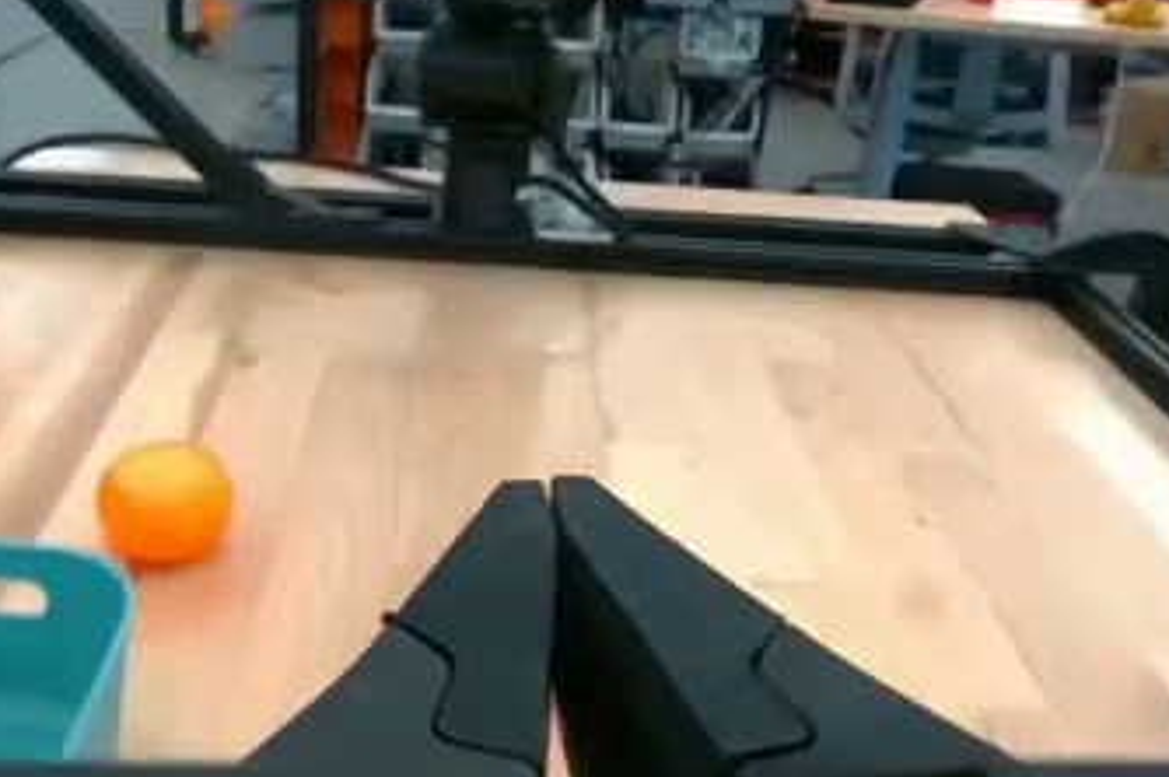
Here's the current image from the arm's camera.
The estimated width of the orange ball is 5.2 cm.
The range from the camera to the orange ball is 42.7 cm.
